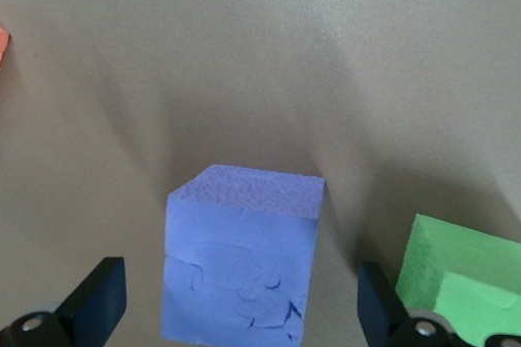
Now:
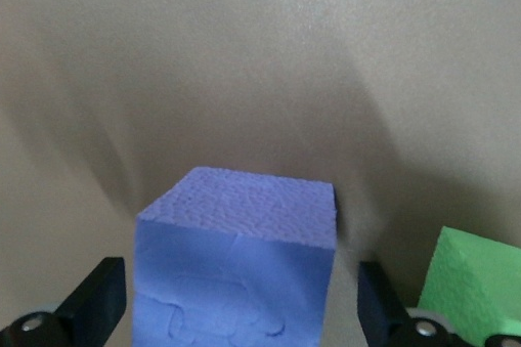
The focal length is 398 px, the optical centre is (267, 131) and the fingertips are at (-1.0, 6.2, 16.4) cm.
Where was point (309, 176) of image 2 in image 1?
[305, 172]
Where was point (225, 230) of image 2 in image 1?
[234, 206]
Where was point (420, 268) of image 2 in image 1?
[398, 249]
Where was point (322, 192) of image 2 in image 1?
[314, 184]
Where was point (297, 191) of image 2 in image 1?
[293, 183]
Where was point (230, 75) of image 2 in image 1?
[241, 89]
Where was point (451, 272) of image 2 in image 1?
[419, 248]
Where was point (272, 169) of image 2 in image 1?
[275, 166]
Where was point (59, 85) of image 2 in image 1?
[104, 98]
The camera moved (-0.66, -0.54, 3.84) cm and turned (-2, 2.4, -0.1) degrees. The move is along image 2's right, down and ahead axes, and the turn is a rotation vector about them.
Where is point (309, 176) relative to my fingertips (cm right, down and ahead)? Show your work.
Match in image 1: (305, 172)
Lens distortion: small
Without the rotation = (305, 172) rotated by (2, -2.4, 0.1) degrees = (288, 158)
Shift in x = 288 − 309 = -21 px
Pixels from centre = 288 − 267 = 21 px
Depth = (focal length × move right − pixels from centre × move ahead) / shift = (398 × (-0.66) − 21 × 3.84) / (-21) = (-262.68 − 80.64) / (-21) = -343.32 / (-21) = 16.3 cm
Right of the camera = (x − centre x) × depth / focal length = (309 − 267) × 16.3 / 398 = 1.7 cm
Down from the camera = (y − centre y) × depth / focal length = (176 − 131) × 16.3 / 398 = 1.8 cm
Offset = (right, down, depth) − fingertips = (1.7, 1.8, 16.3) − (-1.0, 6.2, 16.4) = (2.7, -4.4, -0.1) cm
Would the fingertips close on that exact spot? no
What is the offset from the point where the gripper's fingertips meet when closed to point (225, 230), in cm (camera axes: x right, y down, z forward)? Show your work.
Match in image 1: (234, 206)
Lens distortion: small
Without the rotation = (234, 206) rotated by (2, -2.4, 0.1) degrees = (217, 192)
Shift in y = 192 − 230 = -38 px
Pixels from centre = 192 − 131 = 61 px
Depth = (focal length × move down − pixels from centre × move ahead) / shift = (398 × (-0.54) − 61 × 3.84) / (-38) = (-214.92 − 234.24) / (-38) = -449.16 / (-38) = 11.8 cm
Right of the camera = (x − centre x) × depth / focal length = (225 − 267) × 11.8 / 398 = -1.2 cm
Down from the camera = (y − centre y) × depth / focal length = (230 − 131) × 11.8 / 398 = 2.9 cm
Offset = (right, down, depth) − fingertips = (-1.2, 2.9, 11.8) − (-1.0, 6.2, 16.4) = (-0.2, -3.3, -4.6) cm
Would the fingertips close on that exact spot? no
